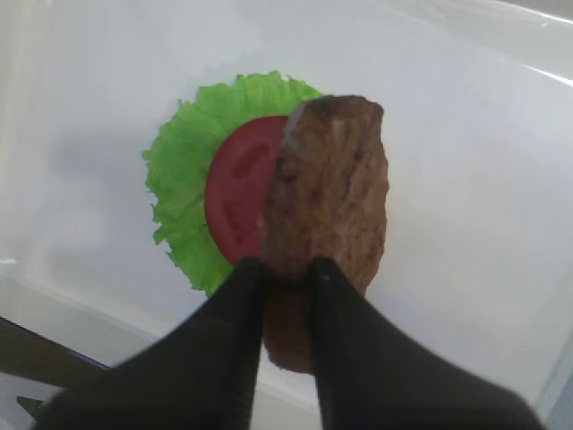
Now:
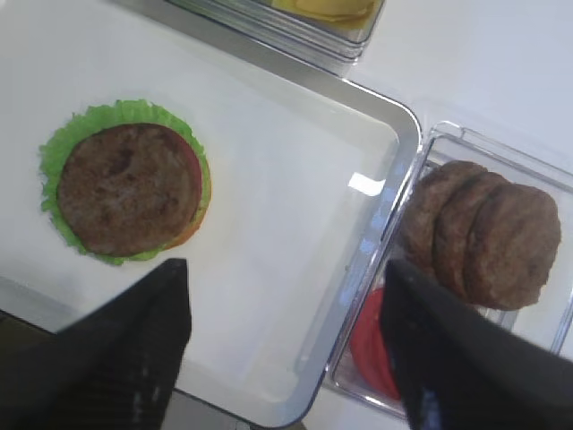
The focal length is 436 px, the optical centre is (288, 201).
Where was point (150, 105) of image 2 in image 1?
[286, 79]
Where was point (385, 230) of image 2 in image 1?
out of view
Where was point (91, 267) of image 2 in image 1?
hidden
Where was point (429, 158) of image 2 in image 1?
out of view
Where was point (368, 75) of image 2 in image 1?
out of view
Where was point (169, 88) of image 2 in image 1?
[307, 41]
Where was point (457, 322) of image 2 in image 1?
on the gripper
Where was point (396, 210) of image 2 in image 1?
out of view
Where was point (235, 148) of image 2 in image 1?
[421, 124]
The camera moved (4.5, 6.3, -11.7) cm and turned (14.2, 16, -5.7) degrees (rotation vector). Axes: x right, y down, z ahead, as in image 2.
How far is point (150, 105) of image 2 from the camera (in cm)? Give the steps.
Same point in image 1: (286, 79)
Lens distortion: small
Without the rotation = (286, 79) rotated by (-14.2, -16, 5.7) degrees = (170, 182)
Parallax in y = 182 - 105 = 77 px
Pixels from centre = 182 - 201 = -19 px
Depth = (focal length * move down - pixels from centre * move ahead) / parallax = (436 * 6.3 - (-19) * (-11.7)) / 77 = (2746.8 - 222.3) / 77 = 2524.5 / 77 = 32.8 cm
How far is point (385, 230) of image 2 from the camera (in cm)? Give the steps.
Same point in image 1: out of view, so can't triangulate
Estimated depth ≈ 31.6 cm
